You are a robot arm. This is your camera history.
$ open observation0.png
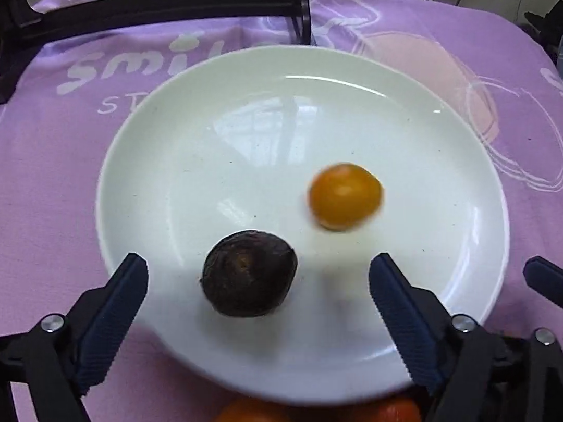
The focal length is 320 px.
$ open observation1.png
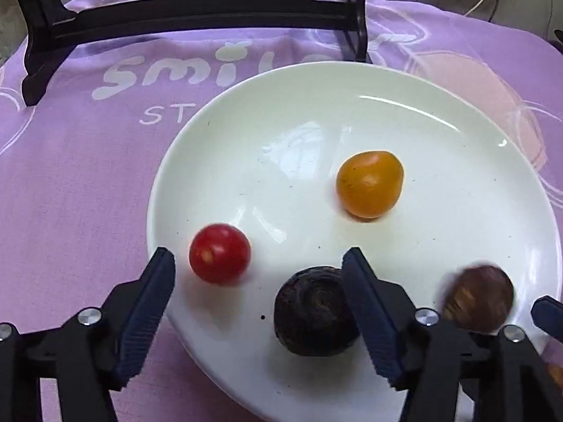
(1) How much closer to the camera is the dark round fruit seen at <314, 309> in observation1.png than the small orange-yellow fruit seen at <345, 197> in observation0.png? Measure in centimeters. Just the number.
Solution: 3.7
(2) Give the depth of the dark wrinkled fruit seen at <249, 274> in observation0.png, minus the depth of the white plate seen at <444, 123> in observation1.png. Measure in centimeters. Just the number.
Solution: -7.8
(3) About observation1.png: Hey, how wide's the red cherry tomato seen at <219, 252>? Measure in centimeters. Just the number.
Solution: 2.9
